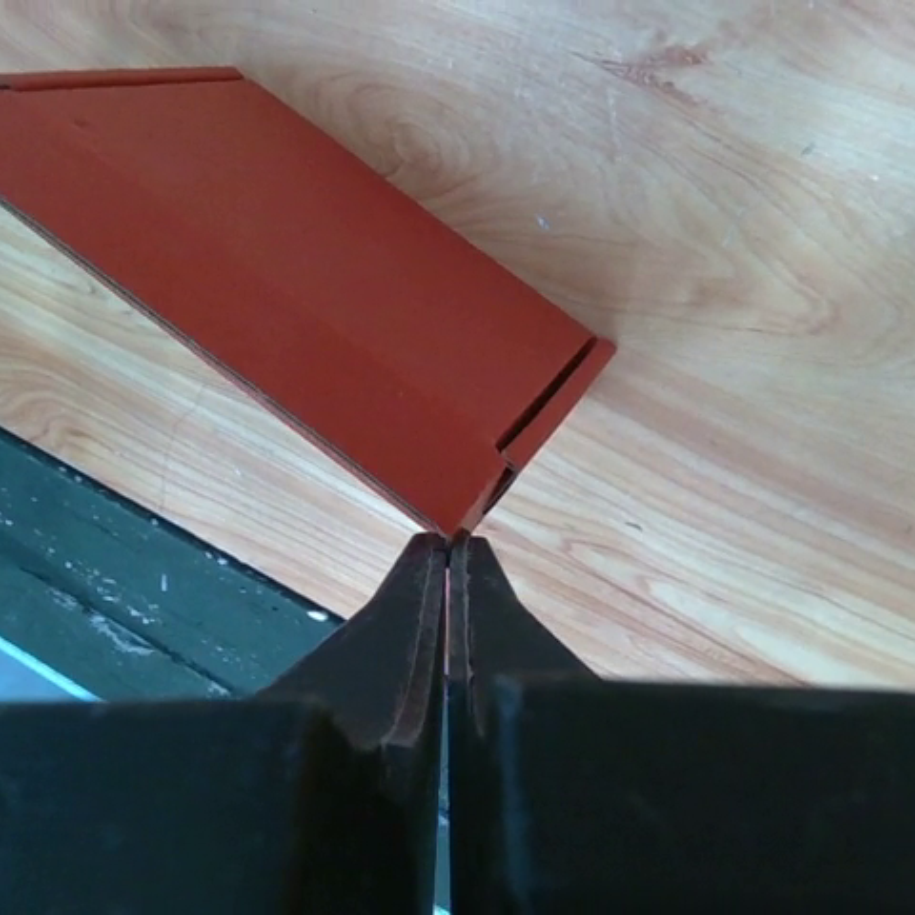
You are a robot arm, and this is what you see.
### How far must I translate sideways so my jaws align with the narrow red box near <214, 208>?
Just about 4.1 cm to the left.

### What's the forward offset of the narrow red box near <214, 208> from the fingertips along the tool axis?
6.3 cm.

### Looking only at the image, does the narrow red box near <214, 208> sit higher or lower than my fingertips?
In the image, the narrow red box near <214, 208> appears higher than the fingertips.

